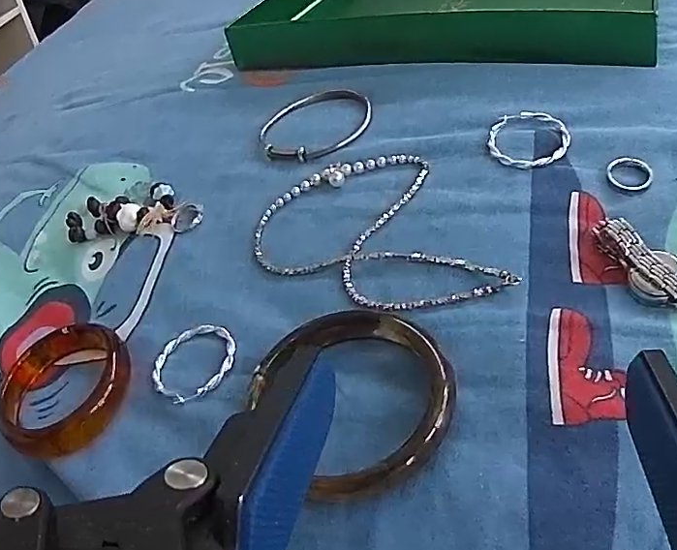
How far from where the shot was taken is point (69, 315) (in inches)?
12.04

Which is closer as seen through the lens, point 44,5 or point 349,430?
point 349,430

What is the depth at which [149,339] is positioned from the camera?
10.68 inches

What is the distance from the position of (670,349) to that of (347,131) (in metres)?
0.214

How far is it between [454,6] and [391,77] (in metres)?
0.114

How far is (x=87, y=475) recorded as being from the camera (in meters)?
0.222

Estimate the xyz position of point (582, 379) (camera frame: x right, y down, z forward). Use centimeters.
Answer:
(7.9, 3.6, 18.4)

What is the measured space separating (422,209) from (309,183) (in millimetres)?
67

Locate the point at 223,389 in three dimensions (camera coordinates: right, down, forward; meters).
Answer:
(-0.047, 0.046, 0.235)

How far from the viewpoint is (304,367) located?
110 mm

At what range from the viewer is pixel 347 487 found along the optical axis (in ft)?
0.601

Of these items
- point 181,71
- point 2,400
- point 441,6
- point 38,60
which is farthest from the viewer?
point 38,60

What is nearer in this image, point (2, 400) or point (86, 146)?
point (2, 400)

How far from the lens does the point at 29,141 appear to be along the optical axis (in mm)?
497

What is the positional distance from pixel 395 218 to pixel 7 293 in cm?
25.3

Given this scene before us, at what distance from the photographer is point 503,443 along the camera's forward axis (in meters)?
0.180

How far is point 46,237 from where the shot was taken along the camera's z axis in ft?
1.205

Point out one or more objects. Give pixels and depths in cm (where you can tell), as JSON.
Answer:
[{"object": "silver bracelet", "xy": [316, 122]}, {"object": "watch", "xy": [649, 272], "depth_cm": 19.8}, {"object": "dark brown bangle", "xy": [360, 409]}, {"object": "silver chain necklace", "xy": [360, 240]}]
